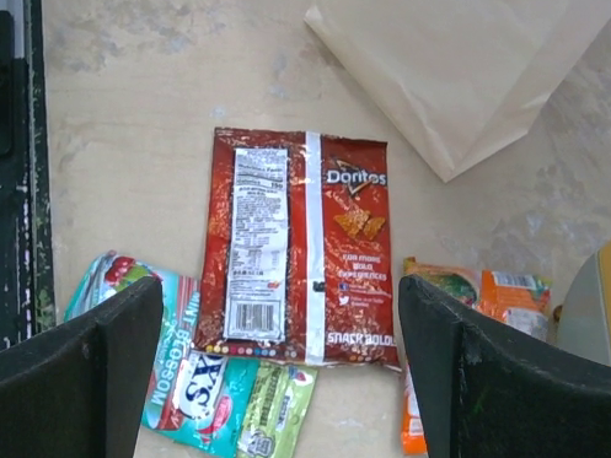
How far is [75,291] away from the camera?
42.9 centimetres

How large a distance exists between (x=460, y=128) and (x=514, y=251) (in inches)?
5.20

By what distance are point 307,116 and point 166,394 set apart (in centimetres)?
31.3

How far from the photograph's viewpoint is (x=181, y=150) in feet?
1.625

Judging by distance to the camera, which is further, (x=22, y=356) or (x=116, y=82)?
(x=116, y=82)

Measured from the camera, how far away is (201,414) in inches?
14.71

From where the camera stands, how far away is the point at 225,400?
0.383 meters

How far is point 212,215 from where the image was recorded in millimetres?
457

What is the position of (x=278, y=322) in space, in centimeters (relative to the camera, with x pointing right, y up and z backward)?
(-2.3, -7.9, -40.6)

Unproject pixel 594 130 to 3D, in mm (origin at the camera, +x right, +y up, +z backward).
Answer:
(315, 107, -537)

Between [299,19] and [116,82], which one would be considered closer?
[116,82]

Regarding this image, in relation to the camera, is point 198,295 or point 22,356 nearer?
point 22,356

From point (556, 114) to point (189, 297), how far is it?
439mm

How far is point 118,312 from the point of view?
0.359 ft

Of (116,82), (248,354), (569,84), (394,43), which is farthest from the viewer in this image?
(569,84)

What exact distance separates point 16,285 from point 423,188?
0.400 meters

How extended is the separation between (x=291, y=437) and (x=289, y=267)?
14.1 centimetres

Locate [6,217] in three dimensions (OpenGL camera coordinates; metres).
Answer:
(-0.289, 0.011, -0.451)

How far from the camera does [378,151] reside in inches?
19.69

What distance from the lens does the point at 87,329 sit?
0.319 feet

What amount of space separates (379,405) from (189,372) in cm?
16.1

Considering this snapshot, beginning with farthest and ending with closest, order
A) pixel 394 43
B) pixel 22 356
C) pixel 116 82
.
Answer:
pixel 116 82 > pixel 394 43 > pixel 22 356

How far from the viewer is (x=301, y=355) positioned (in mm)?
400
